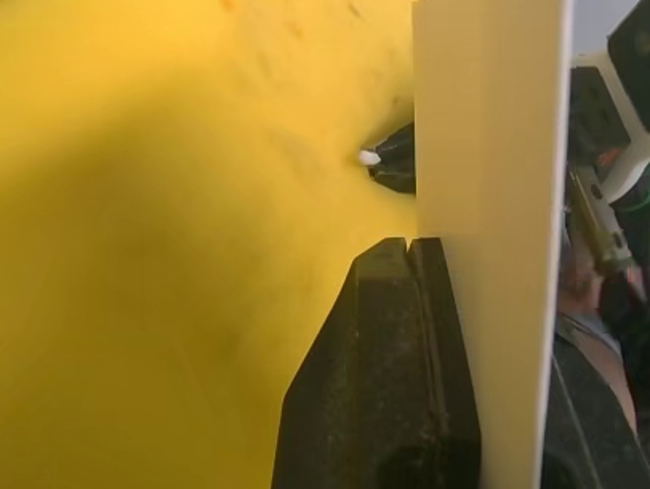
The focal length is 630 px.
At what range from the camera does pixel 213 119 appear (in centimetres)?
16.3

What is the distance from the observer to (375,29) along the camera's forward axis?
0.881ft

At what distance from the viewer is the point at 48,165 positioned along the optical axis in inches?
4.79

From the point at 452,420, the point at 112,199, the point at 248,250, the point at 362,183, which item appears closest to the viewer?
the point at 452,420

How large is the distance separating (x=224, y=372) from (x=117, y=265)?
0.031 meters

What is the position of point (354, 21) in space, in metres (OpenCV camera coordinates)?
(0.012, -0.093, 0.255)

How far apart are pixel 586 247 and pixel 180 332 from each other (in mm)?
164

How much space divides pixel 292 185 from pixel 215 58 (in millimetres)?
41

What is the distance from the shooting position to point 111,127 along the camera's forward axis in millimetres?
136

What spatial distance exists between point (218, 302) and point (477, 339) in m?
0.086

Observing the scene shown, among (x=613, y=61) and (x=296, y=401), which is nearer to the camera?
(x=296, y=401)

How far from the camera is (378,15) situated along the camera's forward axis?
279 millimetres

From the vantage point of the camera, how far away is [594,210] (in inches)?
8.86

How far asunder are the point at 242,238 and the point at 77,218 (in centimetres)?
4.2

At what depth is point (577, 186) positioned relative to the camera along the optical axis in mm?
230

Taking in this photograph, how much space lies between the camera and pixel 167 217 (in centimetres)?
13.8

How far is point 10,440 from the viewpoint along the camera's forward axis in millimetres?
98

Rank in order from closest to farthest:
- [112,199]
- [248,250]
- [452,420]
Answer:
[452,420], [112,199], [248,250]

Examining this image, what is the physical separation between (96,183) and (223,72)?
6.1 centimetres

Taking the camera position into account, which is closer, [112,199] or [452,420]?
[452,420]

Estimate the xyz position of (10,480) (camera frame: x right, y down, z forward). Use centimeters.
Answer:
(-4.5, 3.4, 9.6)

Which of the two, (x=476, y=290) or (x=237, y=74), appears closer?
(x=476, y=290)

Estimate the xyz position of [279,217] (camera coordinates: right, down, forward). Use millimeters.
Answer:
(-12, -7, 168)
